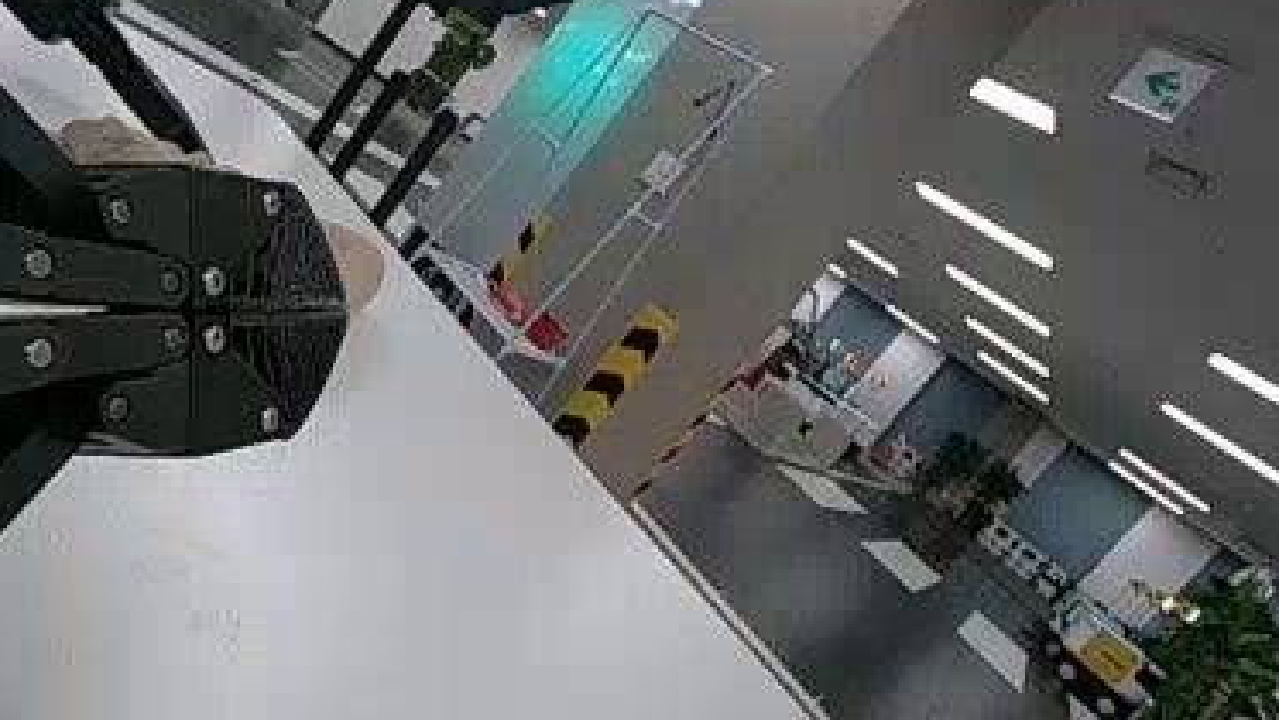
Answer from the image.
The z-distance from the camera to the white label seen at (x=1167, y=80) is 266.2 cm.
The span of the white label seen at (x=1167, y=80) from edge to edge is 22.7 cm.
